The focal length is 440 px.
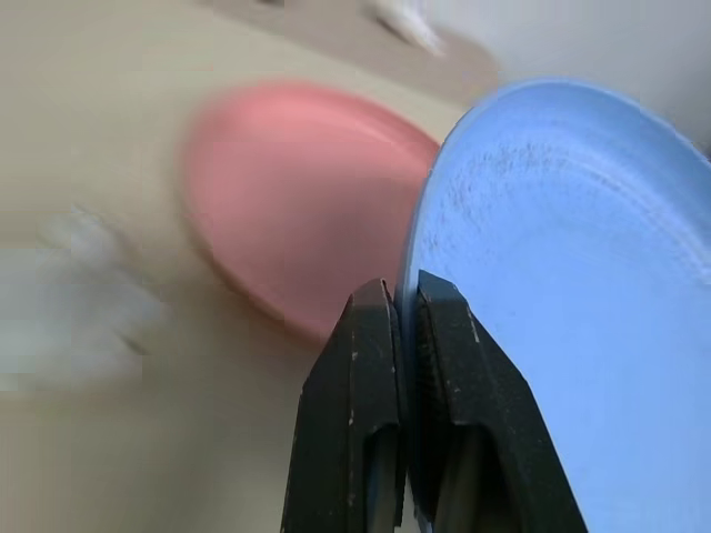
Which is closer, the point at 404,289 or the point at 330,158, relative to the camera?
the point at 404,289

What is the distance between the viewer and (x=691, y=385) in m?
0.162

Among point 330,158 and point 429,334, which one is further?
point 330,158

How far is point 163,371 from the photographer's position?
0.163m

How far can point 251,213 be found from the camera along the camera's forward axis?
226 mm

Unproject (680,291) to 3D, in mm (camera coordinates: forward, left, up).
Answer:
(184, -140, -10)

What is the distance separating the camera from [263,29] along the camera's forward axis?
393 millimetres

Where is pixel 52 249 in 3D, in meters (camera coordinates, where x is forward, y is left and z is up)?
(0.176, 0.120, 0.007)

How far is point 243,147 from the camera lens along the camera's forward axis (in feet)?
0.835

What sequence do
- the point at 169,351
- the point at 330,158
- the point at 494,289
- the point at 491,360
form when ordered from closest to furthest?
the point at 491,360, the point at 494,289, the point at 169,351, the point at 330,158

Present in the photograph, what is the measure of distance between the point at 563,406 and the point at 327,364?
0.293 feet

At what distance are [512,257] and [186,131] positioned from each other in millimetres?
207

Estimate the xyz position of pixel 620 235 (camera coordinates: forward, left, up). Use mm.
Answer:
(177, -110, 13)

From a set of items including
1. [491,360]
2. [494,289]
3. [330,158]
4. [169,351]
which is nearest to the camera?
[491,360]

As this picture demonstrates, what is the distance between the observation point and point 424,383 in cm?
7.0

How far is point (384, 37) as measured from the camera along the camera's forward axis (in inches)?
19.87

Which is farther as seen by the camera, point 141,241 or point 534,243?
point 141,241

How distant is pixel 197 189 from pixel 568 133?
0.167m

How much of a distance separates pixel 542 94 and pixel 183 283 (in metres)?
0.161

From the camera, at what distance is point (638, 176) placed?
0.619ft

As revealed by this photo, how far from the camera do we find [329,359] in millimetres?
70

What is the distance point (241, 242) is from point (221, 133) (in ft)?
0.250

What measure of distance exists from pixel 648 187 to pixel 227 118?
216 millimetres
